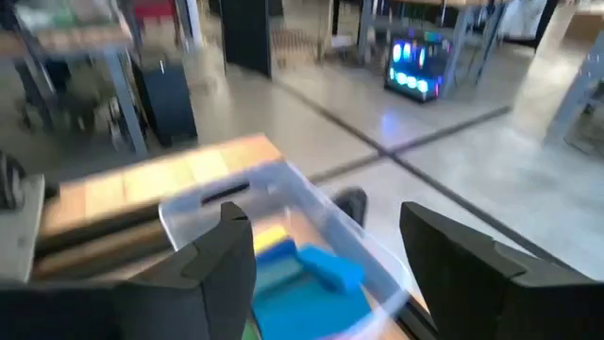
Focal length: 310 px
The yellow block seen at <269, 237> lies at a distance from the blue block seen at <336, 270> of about 3.3 inches.
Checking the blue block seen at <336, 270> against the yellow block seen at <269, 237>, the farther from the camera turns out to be the yellow block.
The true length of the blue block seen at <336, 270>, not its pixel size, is 2.5 inches.
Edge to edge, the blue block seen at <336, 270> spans 0.9 inches.
